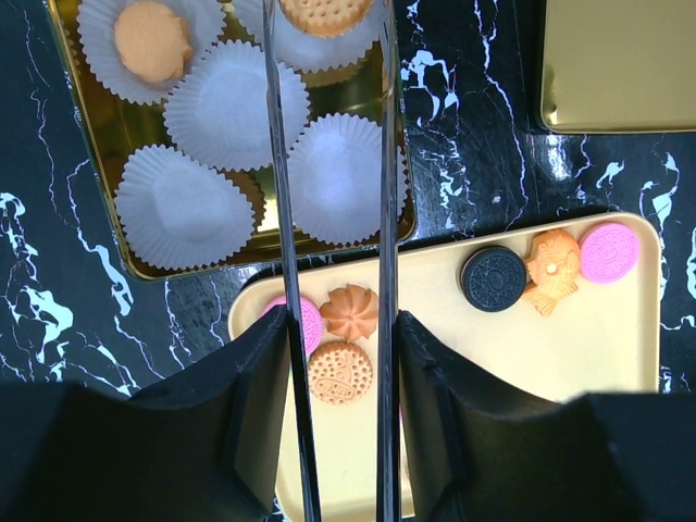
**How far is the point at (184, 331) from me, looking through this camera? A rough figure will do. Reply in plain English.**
The camera is 12 inches from the point at (184, 331).

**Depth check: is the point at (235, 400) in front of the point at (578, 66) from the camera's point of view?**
Yep.

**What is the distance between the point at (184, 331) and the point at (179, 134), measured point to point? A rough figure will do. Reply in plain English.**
Roughly 6 inches in a straight line.

